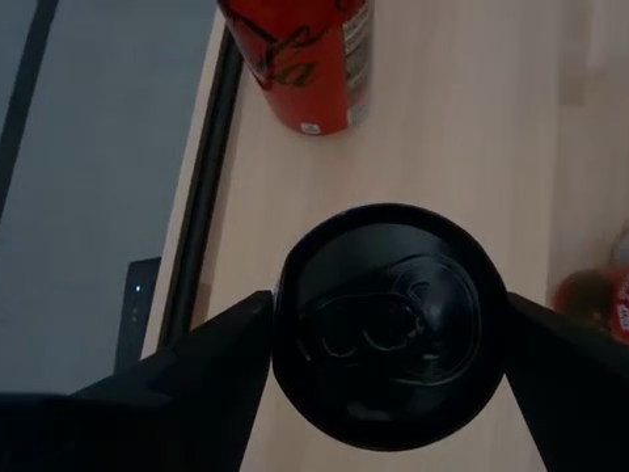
<question>Check which of the spot at pixel (290, 51) and the spot at pixel (28, 116) is farther from the camera.</question>
<answer>the spot at pixel (28, 116)</answer>
<question>Give me the depth of the spot at pixel (541, 98). Use centimeters. Round it.</question>
<answer>25 centimeters</answer>
<question>Where along the depth axis is the spot at pixel (343, 251), counting from the camera (centimeters)? Round it.</question>
<answer>10 centimeters</answer>
<question>Tell me how far into the scene the spot at pixel (532, 277) sits, measured from the camera. Use centimeters. Round it.</question>
<answer>24 centimeters</answer>
<question>camera to the spot at pixel (96, 361) distance pls
Use centimeters. Round it.</question>
<answer>129 centimeters</answer>
<question>I'm wondering how far the spot at pixel (28, 116) is from the spot at pixel (541, 98). Use centimeters. Round it.</question>
<answer>162 centimeters</answer>
